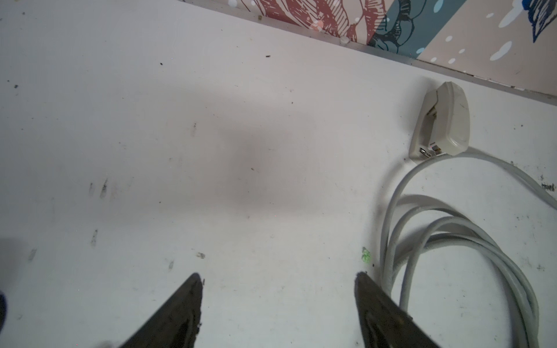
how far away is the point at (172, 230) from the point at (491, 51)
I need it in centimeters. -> 49.3 centimetres
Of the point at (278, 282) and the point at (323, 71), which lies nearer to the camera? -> the point at (278, 282)
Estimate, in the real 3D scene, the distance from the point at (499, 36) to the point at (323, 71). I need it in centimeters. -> 27.4 centimetres
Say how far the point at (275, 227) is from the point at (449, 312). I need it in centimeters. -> 19.9 centimetres
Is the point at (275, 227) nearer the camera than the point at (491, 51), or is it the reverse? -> the point at (275, 227)
